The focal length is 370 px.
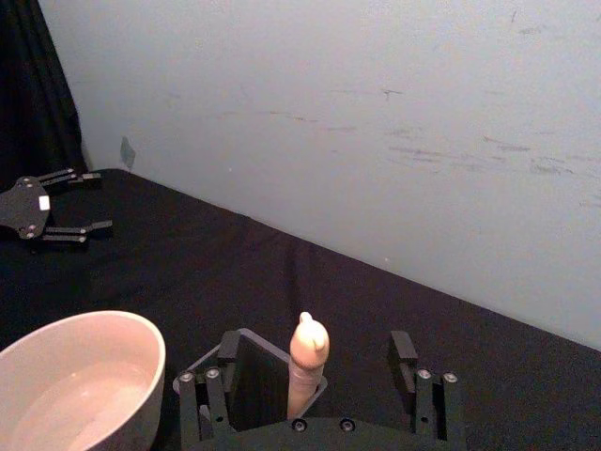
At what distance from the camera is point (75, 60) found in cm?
78.4

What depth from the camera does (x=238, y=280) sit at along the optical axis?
17.99 inches

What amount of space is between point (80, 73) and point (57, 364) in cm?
72.0

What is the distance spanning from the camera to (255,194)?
1.926 feet

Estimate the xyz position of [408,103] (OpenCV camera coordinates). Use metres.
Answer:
(0.113, -0.126, 0.380)

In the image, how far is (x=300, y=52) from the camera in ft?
1.43

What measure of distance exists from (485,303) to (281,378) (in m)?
0.30

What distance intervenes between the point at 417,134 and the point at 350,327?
0.21m

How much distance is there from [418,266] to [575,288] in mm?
155

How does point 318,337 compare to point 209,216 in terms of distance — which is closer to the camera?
point 318,337

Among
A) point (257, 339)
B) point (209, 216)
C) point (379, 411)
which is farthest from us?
point (209, 216)

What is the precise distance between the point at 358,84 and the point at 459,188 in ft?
0.51

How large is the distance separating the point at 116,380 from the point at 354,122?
353mm

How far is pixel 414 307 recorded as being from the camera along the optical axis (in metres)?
0.41

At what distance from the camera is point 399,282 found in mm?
447

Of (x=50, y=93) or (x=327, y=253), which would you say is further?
(x=50, y=93)

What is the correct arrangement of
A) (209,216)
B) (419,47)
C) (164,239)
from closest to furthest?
(419,47), (164,239), (209,216)

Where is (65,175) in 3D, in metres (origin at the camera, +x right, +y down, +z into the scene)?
(-0.254, -0.055, 0.399)

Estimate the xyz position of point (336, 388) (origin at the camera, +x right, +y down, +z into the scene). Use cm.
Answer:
(3.4, 14.3, 32.4)

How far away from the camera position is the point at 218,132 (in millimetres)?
585

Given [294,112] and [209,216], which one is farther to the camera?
[209,216]

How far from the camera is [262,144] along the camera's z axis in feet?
1.75

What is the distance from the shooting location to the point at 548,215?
338 millimetres
